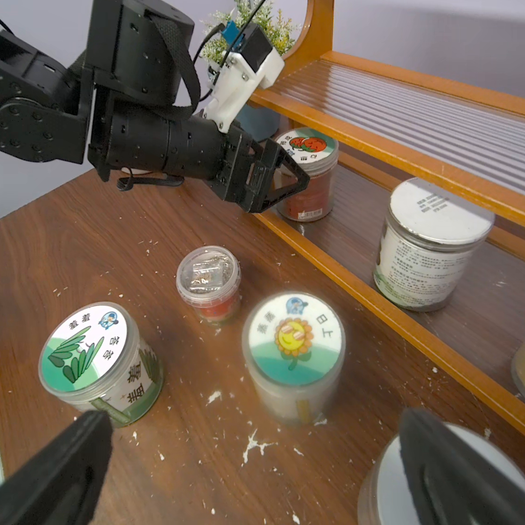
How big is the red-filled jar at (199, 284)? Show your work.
Real size ≈ 6.9 cm
Opposite edges: (176, 284), (239, 284)
Apparent size = 239 − 176 = 63 px
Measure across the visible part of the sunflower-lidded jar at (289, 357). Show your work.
Real size ≈ 7.8 cm
Opposite edges: (243, 353), (342, 362)
Apparent size = √((342 − 243)² + (362 − 353)²) = 99 px
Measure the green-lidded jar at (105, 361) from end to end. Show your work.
Real size ≈ 11.8 cm
Opposite edges: (54, 330), (158, 394)
Apparent size = √((158 − 54)² + (394 − 330)²) = 122 px
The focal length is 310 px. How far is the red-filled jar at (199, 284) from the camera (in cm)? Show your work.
Depth = focal length × real size ÷ apparent size = 310 × 6.9 ÷ 63 = 34.0 cm
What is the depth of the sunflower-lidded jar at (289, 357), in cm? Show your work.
Depth = focal length × real size ÷ apparent size = 310 × 7.8 ÷ 99 = 24.4 cm
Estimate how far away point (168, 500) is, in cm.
27.4
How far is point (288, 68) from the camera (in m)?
0.411
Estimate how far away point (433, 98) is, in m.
0.323
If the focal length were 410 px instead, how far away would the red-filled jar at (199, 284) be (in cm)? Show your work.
Depth = focal length × real size ÷ apparent size = 410 × 6.9 ÷ 63 = 44.9 cm
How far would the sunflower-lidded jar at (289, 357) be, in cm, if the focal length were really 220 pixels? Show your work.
Depth = focal length × real size ÷ apparent size = 220 × 7.8 ÷ 99 = 17.3 cm
